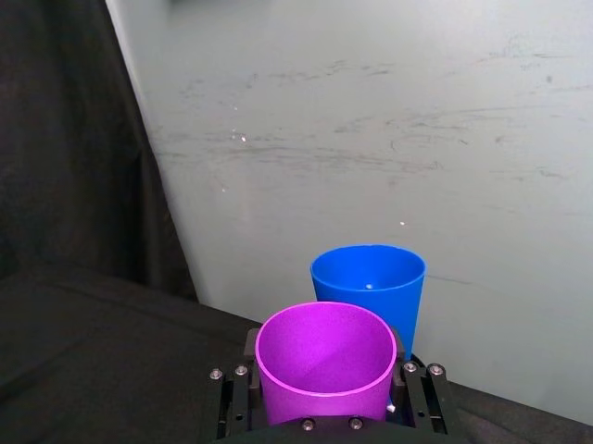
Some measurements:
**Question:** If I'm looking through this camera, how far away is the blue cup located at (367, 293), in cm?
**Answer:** About 19.0 cm.

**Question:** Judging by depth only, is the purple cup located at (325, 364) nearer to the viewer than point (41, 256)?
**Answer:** Yes.

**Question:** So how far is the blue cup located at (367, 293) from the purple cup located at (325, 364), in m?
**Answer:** About 0.045 m.

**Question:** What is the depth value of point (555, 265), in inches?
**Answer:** About 19.5 in.

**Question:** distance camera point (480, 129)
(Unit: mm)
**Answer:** About 486 mm.

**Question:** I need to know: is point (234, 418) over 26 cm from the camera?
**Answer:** No.

